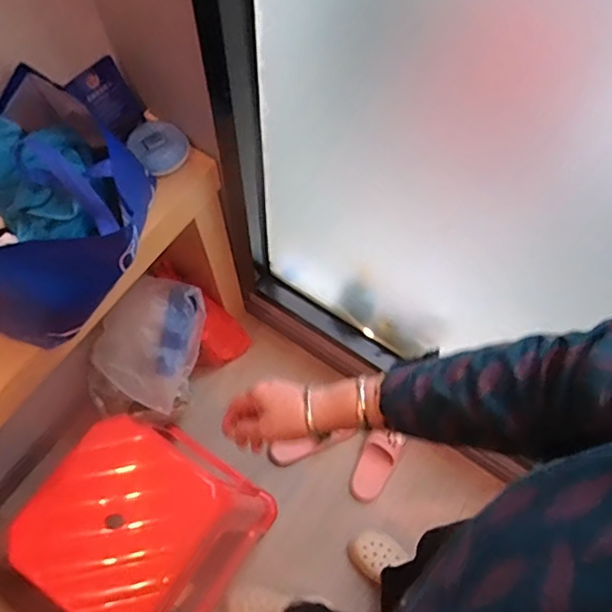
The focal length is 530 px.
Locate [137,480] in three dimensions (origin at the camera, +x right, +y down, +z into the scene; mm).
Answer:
(-286, 297, 898)

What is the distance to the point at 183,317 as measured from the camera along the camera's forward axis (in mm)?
1086

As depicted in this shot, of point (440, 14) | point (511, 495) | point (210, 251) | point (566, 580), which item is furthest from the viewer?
point (210, 251)

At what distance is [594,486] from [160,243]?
807 mm

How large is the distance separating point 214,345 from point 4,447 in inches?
18.29

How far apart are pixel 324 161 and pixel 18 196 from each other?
42.0cm

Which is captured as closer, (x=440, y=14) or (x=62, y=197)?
(x=440, y=14)

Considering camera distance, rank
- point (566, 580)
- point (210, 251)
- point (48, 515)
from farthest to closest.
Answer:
point (210, 251)
point (48, 515)
point (566, 580)

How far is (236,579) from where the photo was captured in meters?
1.10

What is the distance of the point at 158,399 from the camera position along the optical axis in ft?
3.52

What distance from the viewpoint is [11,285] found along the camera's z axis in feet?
2.12

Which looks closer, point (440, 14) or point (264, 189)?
point (440, 14)

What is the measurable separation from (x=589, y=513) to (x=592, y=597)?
0.124 ft

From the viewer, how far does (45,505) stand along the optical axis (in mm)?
837

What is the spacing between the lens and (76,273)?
67.2 cm

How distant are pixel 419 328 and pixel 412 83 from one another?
0.48m

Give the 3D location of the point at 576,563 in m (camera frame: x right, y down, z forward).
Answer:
(0.112, 0.106, 0.218)

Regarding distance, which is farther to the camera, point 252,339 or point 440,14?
point 252,339

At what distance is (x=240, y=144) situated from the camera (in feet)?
2.62

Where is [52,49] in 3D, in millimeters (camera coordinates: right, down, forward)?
(-338, -341, 704)

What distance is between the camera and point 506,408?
416 millimetres

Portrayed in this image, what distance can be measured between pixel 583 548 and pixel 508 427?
0.20m

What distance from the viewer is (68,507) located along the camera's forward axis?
0.84m
